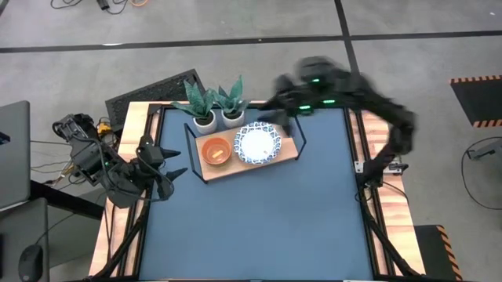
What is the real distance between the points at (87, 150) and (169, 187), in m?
0.199
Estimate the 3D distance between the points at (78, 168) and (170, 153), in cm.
22.1
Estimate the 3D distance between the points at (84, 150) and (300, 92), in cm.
51.8
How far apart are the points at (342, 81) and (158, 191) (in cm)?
51.8
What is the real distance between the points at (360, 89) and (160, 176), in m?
0.528
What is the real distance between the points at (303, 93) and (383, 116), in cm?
20.0
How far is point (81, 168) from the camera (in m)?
0.549
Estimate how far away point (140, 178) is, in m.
0.628
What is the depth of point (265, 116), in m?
0.658
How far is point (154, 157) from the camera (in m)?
0.596
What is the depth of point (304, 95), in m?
0.610
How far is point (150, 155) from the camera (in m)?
0.594
